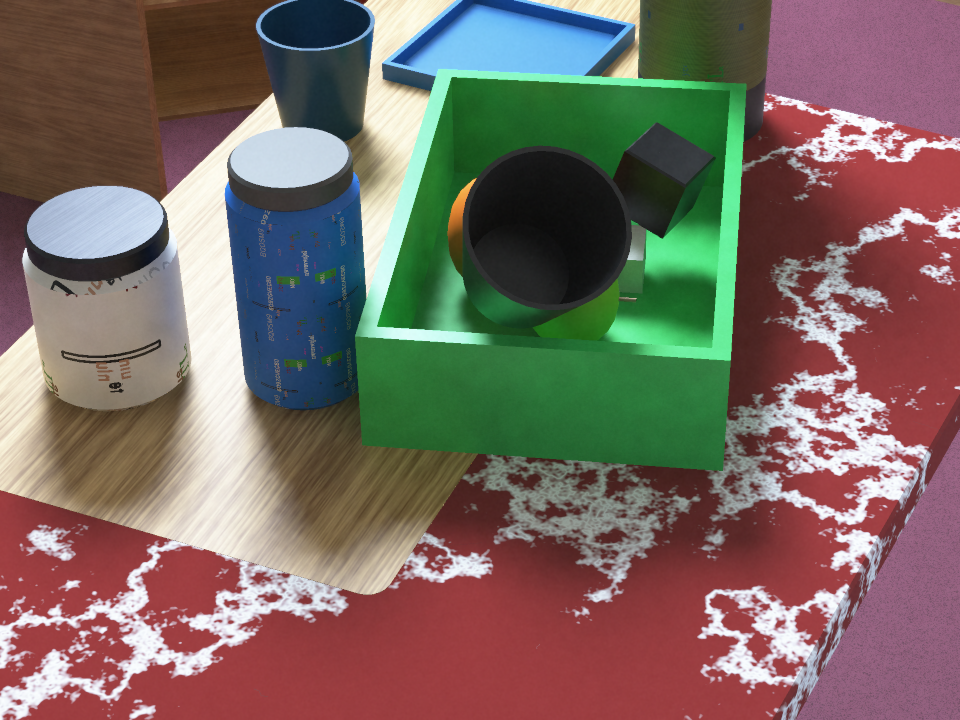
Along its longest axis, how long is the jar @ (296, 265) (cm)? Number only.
16.0
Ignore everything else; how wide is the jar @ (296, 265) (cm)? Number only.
7.2
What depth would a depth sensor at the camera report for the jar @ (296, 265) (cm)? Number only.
108.6
